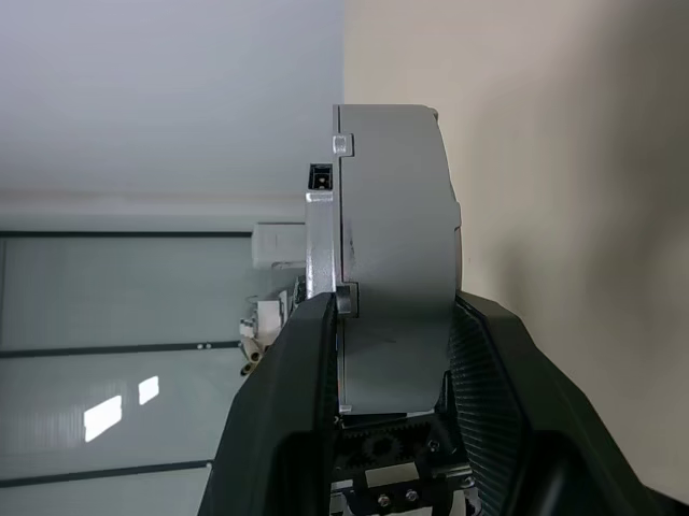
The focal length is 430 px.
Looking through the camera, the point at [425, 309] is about 9.0 cm away.
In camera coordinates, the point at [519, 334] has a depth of 7.3 cm.
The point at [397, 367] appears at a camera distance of 9.7 cm.
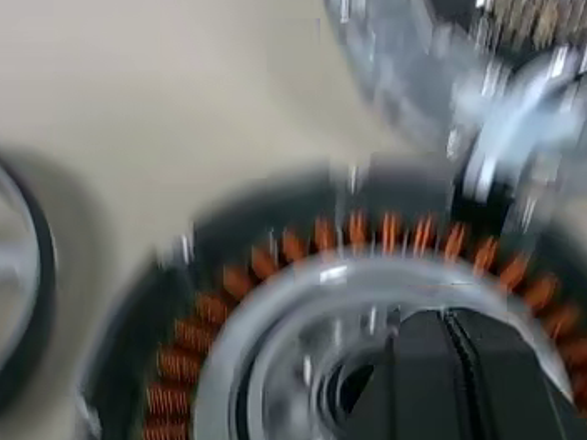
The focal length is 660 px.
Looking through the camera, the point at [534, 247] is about 11.7 cm away.
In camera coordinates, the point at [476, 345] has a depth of 7.7 cm.
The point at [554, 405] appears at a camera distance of 6.3 cm.
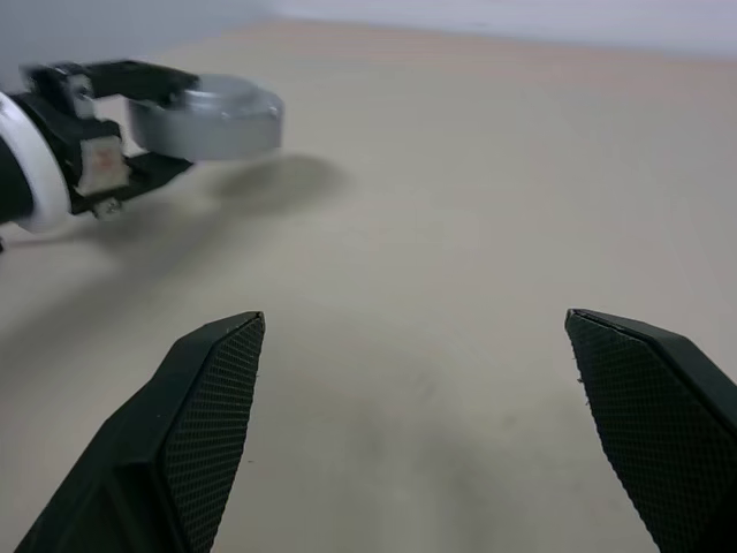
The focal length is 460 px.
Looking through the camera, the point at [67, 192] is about 22.2 cm away.
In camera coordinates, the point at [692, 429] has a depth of 6.5 cm.
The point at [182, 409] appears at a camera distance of 6.3 cm.
